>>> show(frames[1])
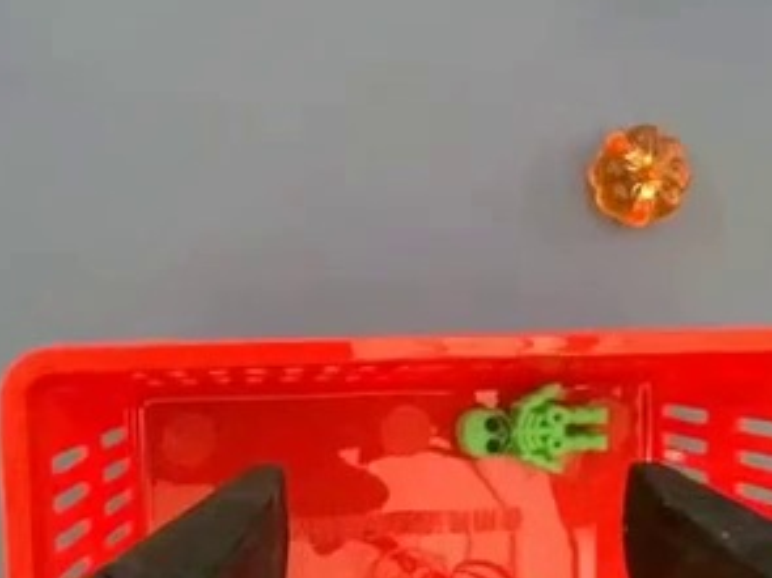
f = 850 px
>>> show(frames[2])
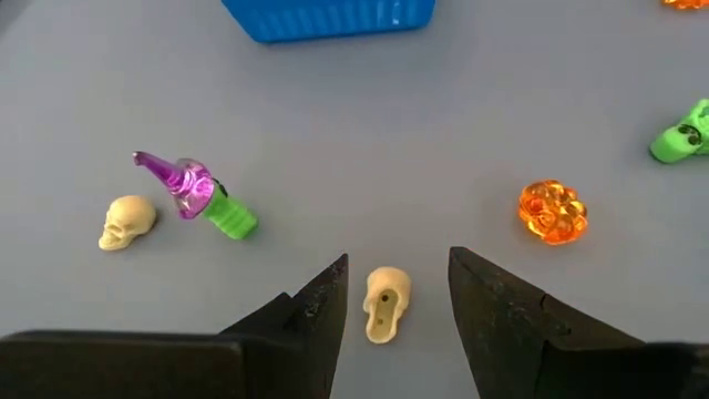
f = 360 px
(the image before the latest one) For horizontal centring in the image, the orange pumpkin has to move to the left.
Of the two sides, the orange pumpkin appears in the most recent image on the right.
